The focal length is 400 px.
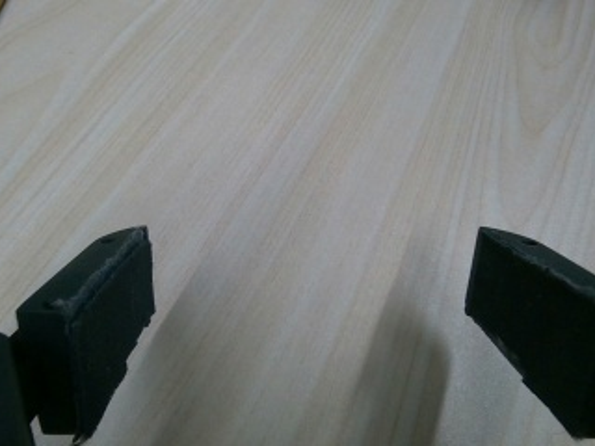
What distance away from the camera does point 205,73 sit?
15.3 centimetres

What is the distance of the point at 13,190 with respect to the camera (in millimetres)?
123

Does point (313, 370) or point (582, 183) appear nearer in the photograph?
point (313, 370)

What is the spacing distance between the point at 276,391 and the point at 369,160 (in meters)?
0.080

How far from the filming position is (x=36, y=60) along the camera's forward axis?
14.9 cm

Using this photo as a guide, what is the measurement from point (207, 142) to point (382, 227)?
6.6 cm

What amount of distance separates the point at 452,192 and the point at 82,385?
0.120 metres

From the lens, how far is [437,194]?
0.445 ft

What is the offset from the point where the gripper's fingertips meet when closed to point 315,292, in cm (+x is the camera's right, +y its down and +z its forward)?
(0.1, 1.4, 0.4)

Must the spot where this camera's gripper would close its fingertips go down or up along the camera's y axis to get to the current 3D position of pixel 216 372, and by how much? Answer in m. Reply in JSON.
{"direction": "down", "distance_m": 0.033}

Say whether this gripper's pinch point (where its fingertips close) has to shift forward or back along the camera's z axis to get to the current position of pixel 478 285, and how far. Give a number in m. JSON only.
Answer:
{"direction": "back", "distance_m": 0.021}

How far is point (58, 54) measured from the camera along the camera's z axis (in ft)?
0.496

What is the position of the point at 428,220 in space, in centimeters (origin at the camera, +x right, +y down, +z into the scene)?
(4.1, -0.1, 13.1)

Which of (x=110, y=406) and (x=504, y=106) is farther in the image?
(x=504, y=106)

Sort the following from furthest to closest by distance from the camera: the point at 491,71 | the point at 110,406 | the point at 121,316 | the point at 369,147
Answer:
the point at 491,71
the point at 369,147
the point at 110,406
the point at 121,316

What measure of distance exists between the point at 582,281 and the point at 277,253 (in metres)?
0.074

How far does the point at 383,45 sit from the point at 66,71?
0.127 metres

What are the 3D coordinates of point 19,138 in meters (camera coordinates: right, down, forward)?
(-0.096, -0.029, 0.132)

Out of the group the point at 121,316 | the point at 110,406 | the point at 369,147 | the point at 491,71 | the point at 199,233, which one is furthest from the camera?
the point at 491,71

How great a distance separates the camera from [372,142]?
14.4 centimetres

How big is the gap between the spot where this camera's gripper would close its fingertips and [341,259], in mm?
14

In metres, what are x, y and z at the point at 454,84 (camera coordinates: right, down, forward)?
(0.061, -0.054, 0.160)

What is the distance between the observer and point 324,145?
0.141 meters

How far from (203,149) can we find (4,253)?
68mm

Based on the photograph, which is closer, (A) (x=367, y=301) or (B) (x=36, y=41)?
(A) (x=367, y=301)

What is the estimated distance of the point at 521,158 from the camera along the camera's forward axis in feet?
0.477

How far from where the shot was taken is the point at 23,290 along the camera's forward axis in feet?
0.357
